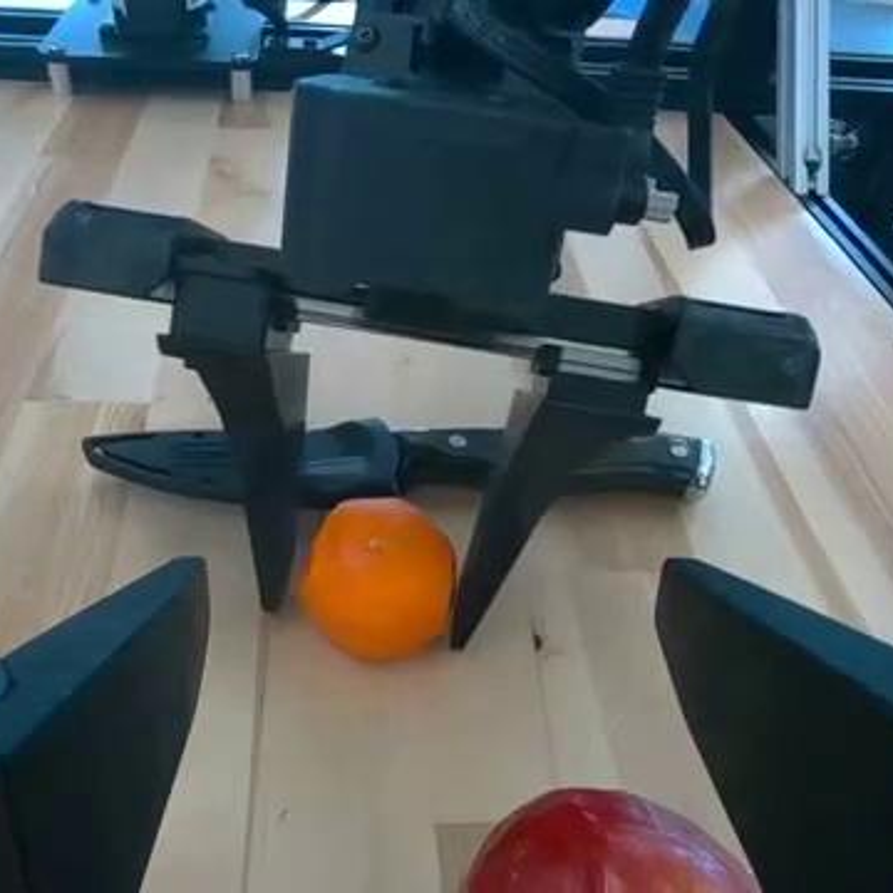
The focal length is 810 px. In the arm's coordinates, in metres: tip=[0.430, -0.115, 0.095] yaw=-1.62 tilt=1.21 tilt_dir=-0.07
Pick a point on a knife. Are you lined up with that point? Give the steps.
Knife: at (395, 460)
Going straight down, the gripper lands at: (397, 891)
Error right in the picture ≈ 0.000 m
Error up in the picture ≈ 0.117 m
Picture right, in the arm's axes = (cos(yaw), sin(yaw)) = (cos(-1.62), sin(-1.62)) = (-0.049, -0.999)
Picture up, in the arm's axes = (-sin(yaw), cos(yaw)) = (0.999, -0.049)
Move = error right × picture right + error up × picture up = 0.000 × (-0.049, -0.999) + 0.117 × (0.999, -0.049) = (0.117, -0.006) m
Target = tip + move = (0.430, -0.115) + (0.117, -0.006) = (0.547, -0.121) m
Length of the move = √(0.117² + (-0.006)²) = 0.117 m
Lined up (within 0.02 m)? 0.117 ≥ 0.02, so no
